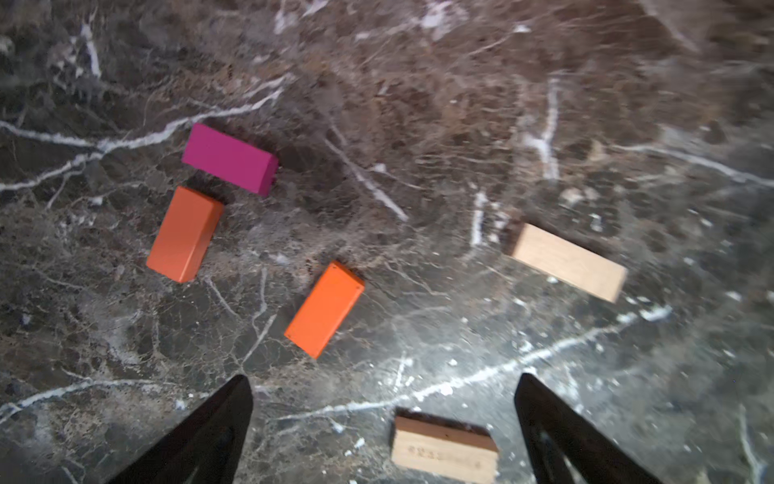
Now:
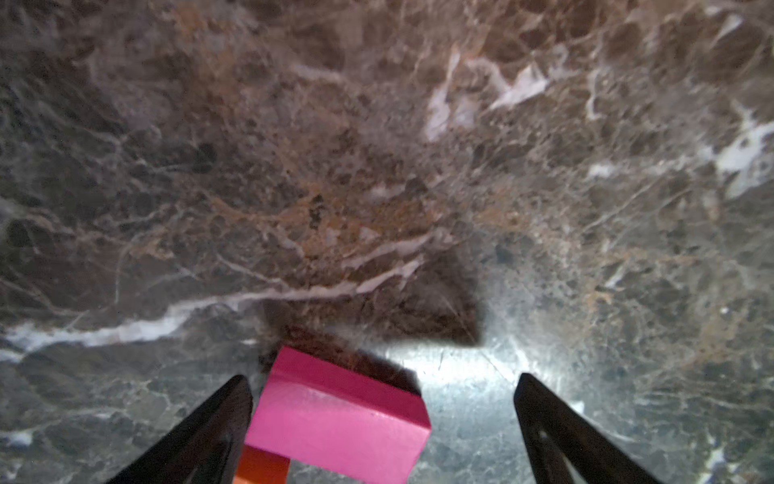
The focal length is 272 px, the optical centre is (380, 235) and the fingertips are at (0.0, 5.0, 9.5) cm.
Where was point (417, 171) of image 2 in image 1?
[273, 47]
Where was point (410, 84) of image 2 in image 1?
[266, 11]
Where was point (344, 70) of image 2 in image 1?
[238, 9]
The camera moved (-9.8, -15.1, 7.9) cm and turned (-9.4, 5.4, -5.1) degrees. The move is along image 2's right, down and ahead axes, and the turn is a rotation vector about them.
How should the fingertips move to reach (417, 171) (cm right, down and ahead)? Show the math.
Match in image 1: (273, 47)
Lens distortion: small, but non-square pixels can throw off triangulation
Depth ≈ 9.5 cm
Right of the camera = (x − centre x) × depth / focal length = (417 − 380) × 9.5 / 272 = 1.3 cm
Down from the camera = (y − centre y) × depth / focal length = (171 − 235) × 9.5 / 272 = -2.2 cm
From the fingertips = (right, down, depth) − fingertips = (1.3, -2.2, 9.5) − (0.0, 5.0, 9.5) = (1.3, -7.2, 0.0) cm
If I closed now, would that point be between the fingertips? no
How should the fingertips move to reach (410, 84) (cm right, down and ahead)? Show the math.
Match in image 1: (266, 11)
Lens distortion: small, but non-square pixels can throw off triangulation
Depth ≈ 9.0 cm
Right of the camera ≈ 1.0 cm
Down from the camera ≈ -4.7 cm
From the fingertips = (right, down, depth) − fingertips = (1.0, -4.7, 9.0) − (0.0, 5.0, 9.5) = (1.0, -9.7, -0.5) cm
If I closed now, would that point be between the fingertips? no
